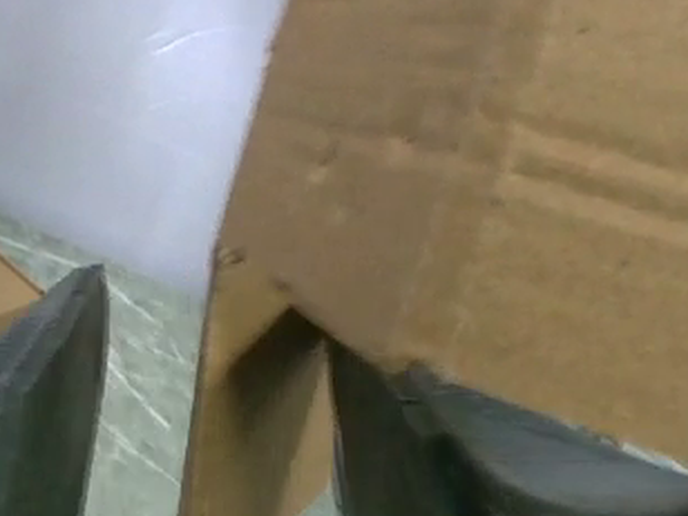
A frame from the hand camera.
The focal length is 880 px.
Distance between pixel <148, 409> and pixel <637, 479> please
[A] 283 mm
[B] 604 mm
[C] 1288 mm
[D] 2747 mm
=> [B] 604 mm
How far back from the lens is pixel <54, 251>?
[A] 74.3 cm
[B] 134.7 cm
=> [A] 74.3 cm
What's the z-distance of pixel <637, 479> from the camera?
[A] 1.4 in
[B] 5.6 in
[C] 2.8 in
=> [C] 2.8 in
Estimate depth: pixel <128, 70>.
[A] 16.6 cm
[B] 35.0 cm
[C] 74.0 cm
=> [C] 74.0 cm
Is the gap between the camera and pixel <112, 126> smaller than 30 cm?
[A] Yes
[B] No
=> [B] No
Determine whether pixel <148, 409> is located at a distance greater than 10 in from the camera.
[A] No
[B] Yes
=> [B] Yes
